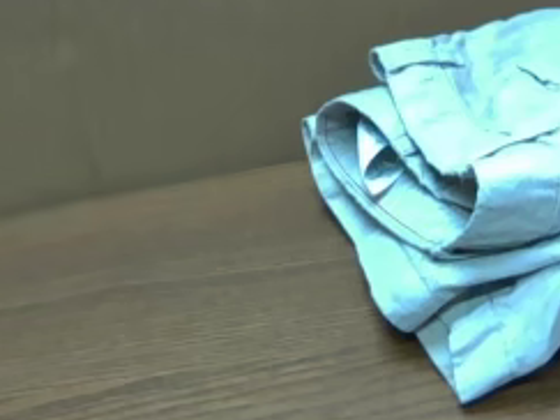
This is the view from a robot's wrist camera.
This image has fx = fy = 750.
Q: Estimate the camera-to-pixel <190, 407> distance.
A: about 15.1 in
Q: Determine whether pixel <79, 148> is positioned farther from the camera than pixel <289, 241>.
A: yes
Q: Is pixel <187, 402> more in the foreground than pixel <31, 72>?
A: yes
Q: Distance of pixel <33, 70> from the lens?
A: about 22.6 in
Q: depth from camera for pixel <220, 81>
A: about 23.6 in
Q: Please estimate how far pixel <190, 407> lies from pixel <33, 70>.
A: about 12.7 in
